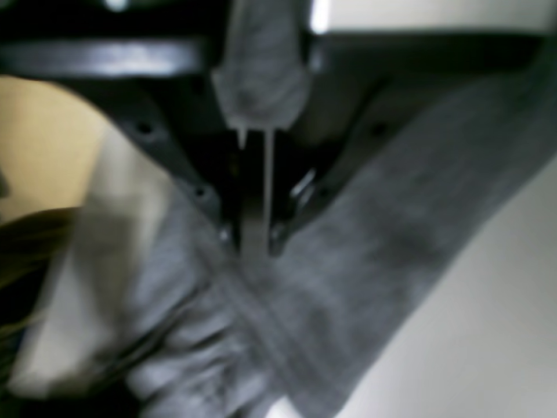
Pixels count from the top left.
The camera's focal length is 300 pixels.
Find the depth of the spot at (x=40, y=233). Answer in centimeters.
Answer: Roughly 87.5 cm from the viewpoint.
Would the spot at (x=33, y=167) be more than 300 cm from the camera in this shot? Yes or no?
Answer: No.
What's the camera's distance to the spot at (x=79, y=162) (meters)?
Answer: That's 1.193 m.
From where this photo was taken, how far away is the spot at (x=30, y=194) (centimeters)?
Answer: Close to 131.2 cm.
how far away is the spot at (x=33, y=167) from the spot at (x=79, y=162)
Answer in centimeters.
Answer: Around 25.8 cm, point to point.
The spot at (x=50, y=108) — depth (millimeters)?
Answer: 1177 mm, roughly.
